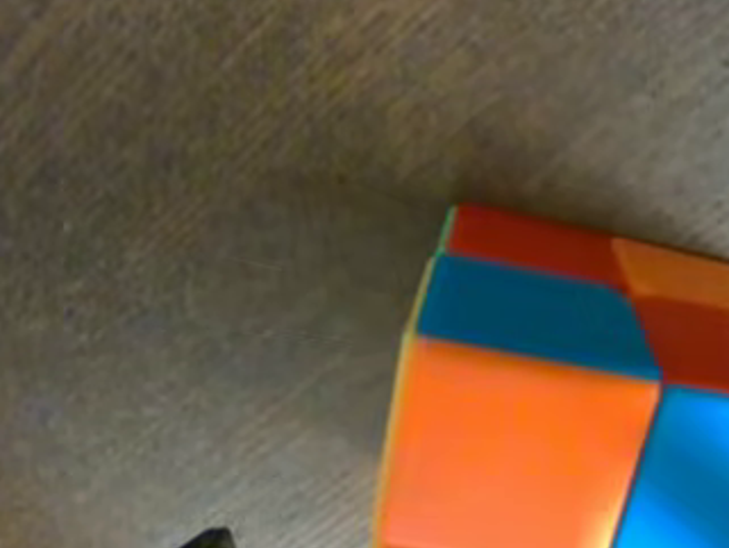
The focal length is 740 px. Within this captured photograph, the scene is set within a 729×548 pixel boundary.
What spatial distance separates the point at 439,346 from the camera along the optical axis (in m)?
0.068

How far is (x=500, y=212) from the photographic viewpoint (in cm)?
11.3

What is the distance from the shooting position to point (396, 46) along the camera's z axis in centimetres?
10.9

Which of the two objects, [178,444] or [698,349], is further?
[178,444]

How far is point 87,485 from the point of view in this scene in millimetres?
146

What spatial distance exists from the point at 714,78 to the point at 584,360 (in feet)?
0.190

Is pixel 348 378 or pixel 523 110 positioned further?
pixel 348 378

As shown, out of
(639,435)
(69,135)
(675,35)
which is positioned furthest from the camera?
(69,135)

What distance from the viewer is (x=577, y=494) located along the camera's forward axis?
70 millimetres

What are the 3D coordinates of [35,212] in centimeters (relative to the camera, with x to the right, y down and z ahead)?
(-5.1, -1.0, 12.8)

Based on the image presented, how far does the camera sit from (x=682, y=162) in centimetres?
10.6

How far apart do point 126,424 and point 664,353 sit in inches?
3.98

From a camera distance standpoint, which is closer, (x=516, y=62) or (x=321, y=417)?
(x=516, y=62)

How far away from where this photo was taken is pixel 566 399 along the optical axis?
67 millimetres

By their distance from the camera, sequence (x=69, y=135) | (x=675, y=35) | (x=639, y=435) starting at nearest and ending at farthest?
(x=639, y=435) → (x=675, y=35) → (x=69, y=135)

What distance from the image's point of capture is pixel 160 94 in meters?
0.118

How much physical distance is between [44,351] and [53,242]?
0.020 meters

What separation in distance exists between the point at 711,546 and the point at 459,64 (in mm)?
73

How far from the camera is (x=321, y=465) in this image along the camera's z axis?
5.34 inches

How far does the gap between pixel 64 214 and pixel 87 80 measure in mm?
22

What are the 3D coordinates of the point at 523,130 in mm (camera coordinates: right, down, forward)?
(24, -22, 109)

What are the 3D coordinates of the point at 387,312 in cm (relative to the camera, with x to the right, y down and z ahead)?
(0.4, 0.6, 12.3)

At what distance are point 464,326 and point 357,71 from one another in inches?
2.11
